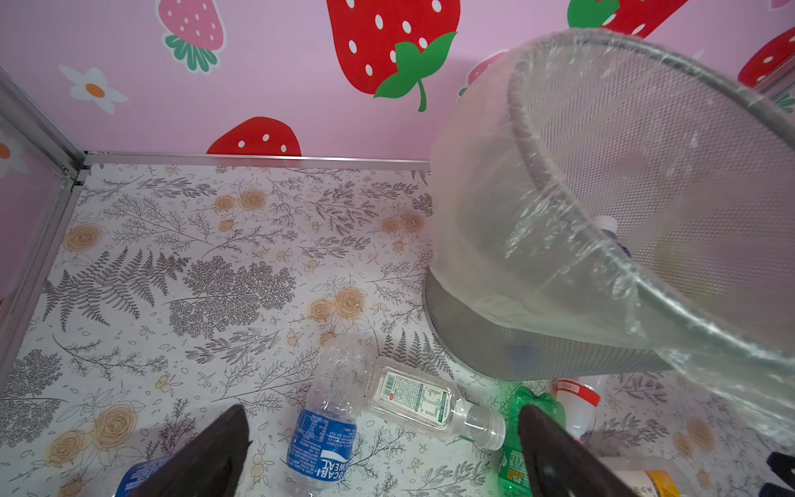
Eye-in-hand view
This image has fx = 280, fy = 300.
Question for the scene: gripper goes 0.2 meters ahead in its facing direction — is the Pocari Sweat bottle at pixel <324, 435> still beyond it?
nope
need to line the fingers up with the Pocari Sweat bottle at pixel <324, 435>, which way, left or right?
left
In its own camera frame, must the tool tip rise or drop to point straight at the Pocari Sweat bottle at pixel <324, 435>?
down
